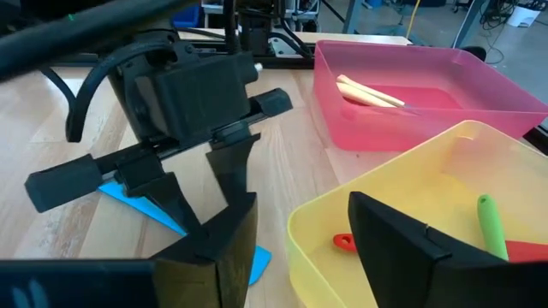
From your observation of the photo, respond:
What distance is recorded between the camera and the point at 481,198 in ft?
0.894

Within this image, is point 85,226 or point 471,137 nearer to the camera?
point 85,226

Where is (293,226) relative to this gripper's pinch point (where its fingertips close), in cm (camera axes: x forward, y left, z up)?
(7.9, -0.2, -2.9)

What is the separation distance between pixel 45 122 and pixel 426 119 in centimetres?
43.9

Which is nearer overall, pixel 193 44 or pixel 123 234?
pixel 123 234

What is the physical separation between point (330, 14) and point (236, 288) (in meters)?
3.419

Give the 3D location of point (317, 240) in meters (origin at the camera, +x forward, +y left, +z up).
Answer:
(0.232, -0.035, -0.071)

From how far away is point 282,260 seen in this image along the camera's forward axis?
0.228 meters

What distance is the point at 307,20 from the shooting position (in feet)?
6.481

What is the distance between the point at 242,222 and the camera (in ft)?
0.256

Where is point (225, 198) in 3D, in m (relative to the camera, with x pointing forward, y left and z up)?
(0.222, 0.039, -0.034)

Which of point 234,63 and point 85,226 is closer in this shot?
point 234,63

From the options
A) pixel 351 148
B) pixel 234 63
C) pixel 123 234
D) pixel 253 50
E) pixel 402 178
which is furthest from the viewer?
pixel 253 50

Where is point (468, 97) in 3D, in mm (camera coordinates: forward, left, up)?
(435, -306, 92)

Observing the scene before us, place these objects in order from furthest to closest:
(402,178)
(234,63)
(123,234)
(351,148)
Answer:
(351,148) → (402,178) → (123,234) → (234,63)

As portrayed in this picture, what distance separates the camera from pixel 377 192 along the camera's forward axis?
0.848ft

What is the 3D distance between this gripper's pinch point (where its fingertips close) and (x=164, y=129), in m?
0.077

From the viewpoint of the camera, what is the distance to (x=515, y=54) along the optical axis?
2954mm

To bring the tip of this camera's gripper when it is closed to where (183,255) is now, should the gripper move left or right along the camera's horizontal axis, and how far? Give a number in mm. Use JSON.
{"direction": "left", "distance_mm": 30}

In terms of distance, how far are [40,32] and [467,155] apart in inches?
14.33

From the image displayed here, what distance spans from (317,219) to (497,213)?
0.608 ft

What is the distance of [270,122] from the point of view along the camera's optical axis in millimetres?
365

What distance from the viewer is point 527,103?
0.340 metres

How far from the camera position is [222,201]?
266 mm

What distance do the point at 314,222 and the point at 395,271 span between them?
0.457 ft

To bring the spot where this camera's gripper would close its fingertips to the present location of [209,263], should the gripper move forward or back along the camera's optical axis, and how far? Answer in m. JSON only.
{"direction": "back", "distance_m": 0.053}

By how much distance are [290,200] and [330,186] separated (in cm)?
4.9
